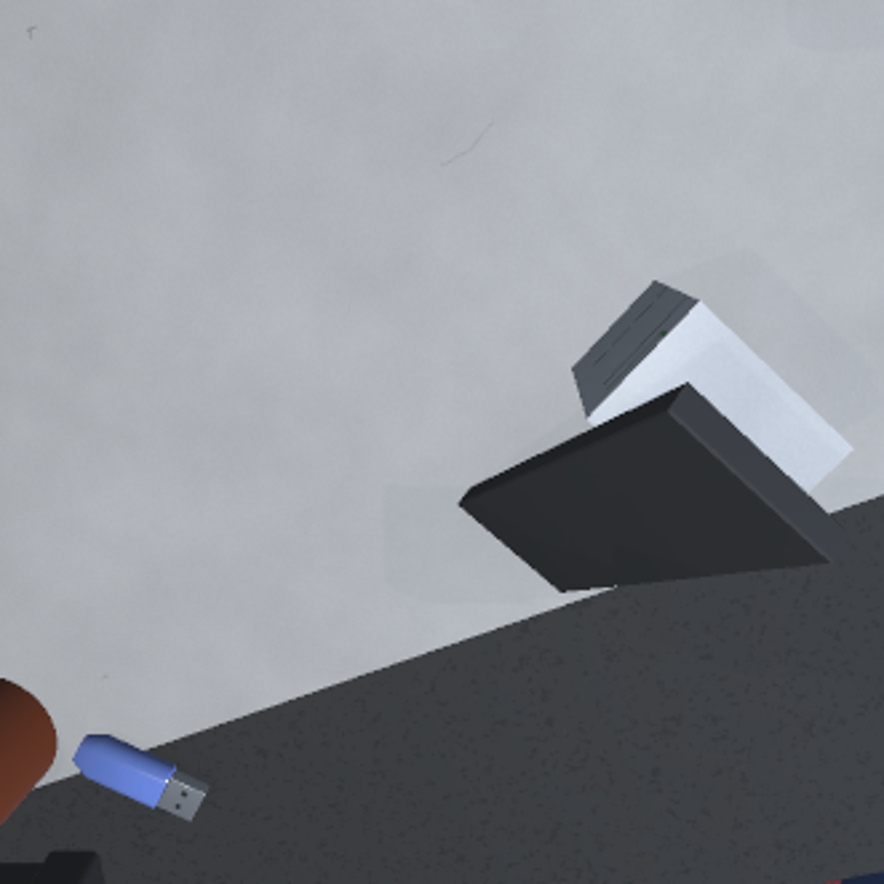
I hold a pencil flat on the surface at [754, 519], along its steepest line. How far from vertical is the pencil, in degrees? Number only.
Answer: 36
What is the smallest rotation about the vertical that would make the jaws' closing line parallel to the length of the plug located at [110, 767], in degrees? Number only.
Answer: 28
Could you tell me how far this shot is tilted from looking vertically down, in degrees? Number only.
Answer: 16
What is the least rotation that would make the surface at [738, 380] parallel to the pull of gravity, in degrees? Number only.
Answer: 90
